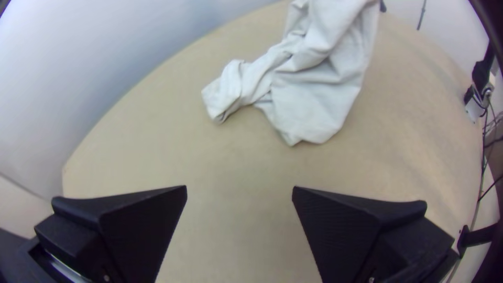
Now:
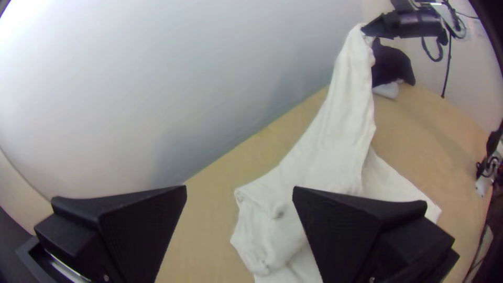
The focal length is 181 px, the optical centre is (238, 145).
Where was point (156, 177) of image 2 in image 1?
[92, 111]
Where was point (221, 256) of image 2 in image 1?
[158, 178]
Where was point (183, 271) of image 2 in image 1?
hidden
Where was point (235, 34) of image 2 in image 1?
out of view
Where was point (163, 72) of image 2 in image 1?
out of view
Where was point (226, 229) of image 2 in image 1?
[162, 140]
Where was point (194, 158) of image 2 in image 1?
[133, 80]
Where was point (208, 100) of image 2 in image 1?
[147, 10]
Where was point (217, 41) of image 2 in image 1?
out of view
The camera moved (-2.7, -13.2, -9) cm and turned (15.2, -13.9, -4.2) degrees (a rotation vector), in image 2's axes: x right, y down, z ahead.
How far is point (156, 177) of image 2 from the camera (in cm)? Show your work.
In image 1: (92, 111)
Lens distortion: too large to triangulate
Estimated depth ≈ 64.1 cm
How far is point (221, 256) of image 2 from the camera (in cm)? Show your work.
In image 1: (158, 178)
Lens distortion: too large to triangulate
Estimated depth ≈ 34.0 cm
